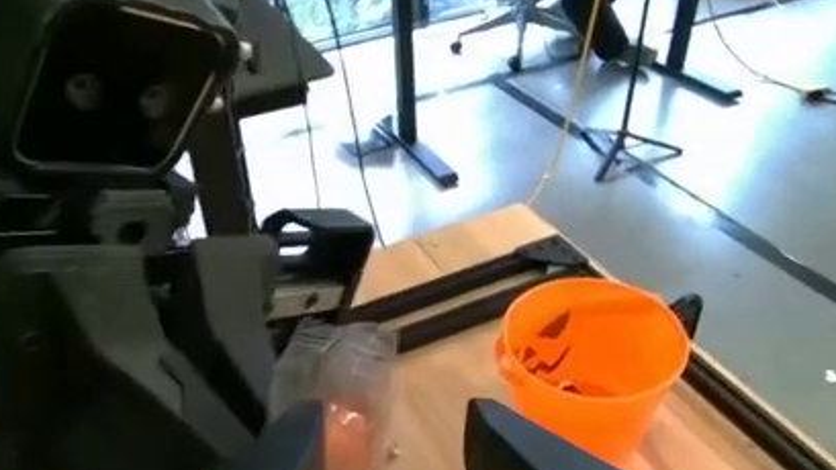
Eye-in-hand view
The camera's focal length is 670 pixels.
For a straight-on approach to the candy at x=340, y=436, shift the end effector 1 cm left and 0 cm down.
